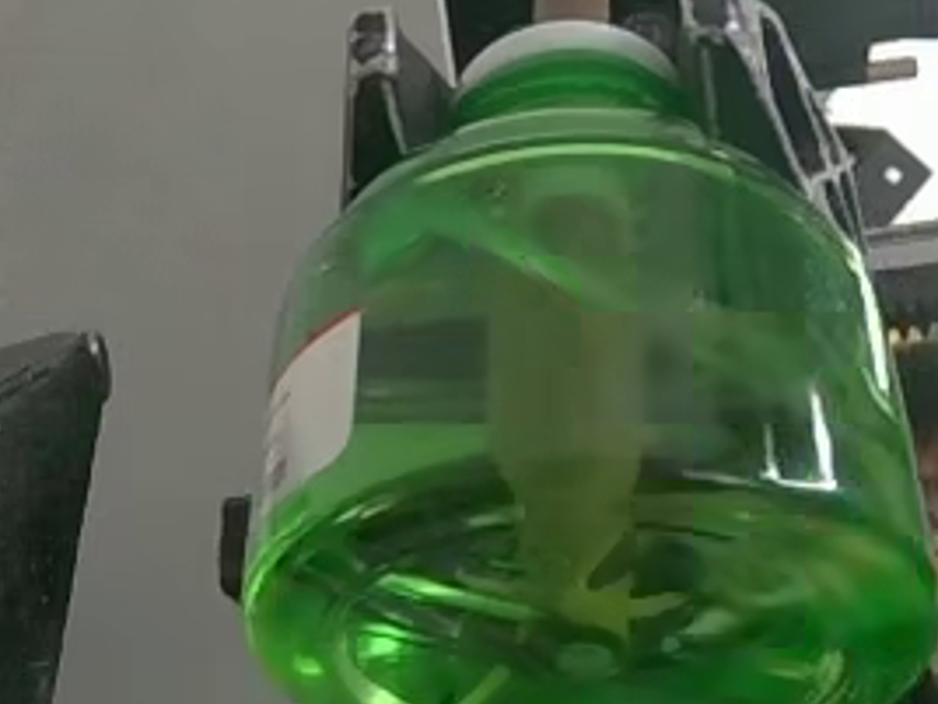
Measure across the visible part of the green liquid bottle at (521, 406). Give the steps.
Physical size ~ 4.5 cm
Edges: (274, 406), (897, 406)
Apparent size = 897 - 274 = 623 px
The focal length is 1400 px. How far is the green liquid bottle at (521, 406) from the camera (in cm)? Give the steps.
Depth = focal length * physical size / apparent size = 1400 * 4.5 / 623 = 10.1 cm
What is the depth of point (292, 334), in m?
0.108
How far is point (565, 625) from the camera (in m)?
0.099
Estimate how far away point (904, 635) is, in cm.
9.7
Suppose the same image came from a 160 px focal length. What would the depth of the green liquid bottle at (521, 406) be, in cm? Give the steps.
Depth = focal length * physical size / apparent size = 160 * 4.5 / 623 = 1.2 cm
